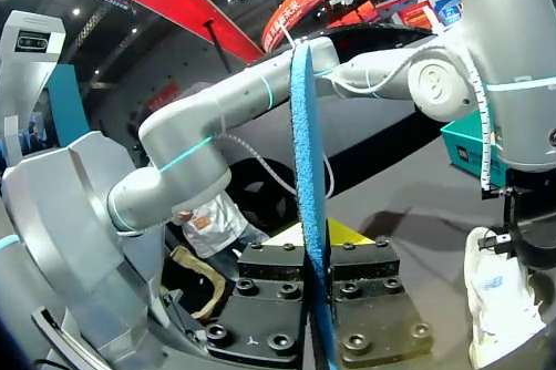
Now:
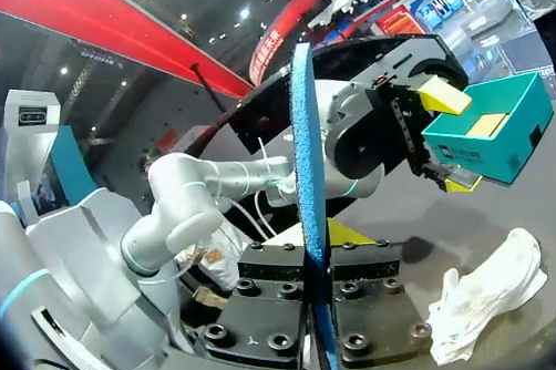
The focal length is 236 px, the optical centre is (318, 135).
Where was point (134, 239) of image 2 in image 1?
[123, 194]
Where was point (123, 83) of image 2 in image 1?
[133, 30]
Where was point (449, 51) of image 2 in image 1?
hidden
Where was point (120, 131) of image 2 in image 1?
[123, 77]
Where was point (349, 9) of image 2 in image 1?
out of view
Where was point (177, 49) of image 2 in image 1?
[194, 3]
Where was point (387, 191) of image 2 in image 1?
[391, 180]
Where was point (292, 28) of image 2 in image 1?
[313, 2]
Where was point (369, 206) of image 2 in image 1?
[371, 193]
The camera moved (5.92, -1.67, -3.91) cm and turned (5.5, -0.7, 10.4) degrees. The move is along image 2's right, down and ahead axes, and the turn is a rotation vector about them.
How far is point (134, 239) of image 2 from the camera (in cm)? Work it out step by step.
Same point in image 1: (123, 194)
Lens distortion: too large to triangulate
Depth by eye ≈ 36.7 cm
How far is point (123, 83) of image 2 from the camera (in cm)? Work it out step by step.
Same point in image 1: (133, 30)
Lens distortion: too large to triangulate
Depth by eye ≈ 440.1 cm
